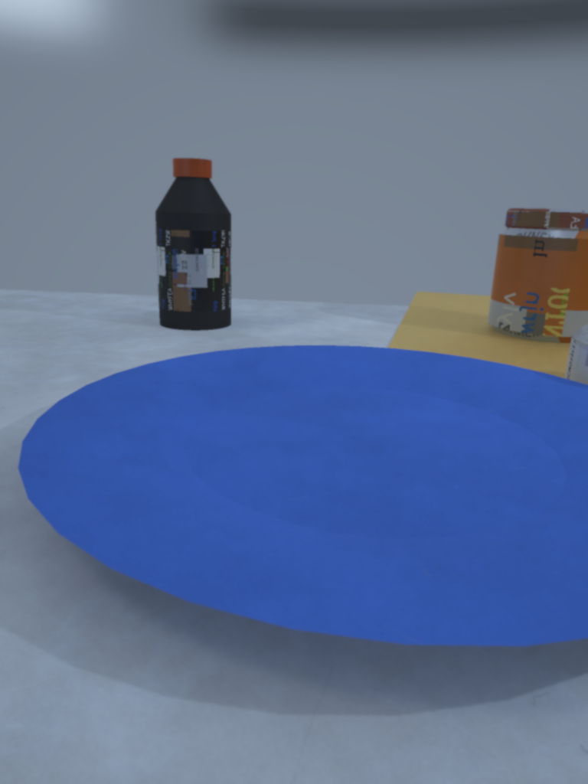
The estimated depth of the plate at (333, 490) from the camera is 189 millimeters.
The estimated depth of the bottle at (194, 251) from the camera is 436 millimeters.
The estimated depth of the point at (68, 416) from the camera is 221 millimeters.
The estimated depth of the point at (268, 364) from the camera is 314 millimeters.
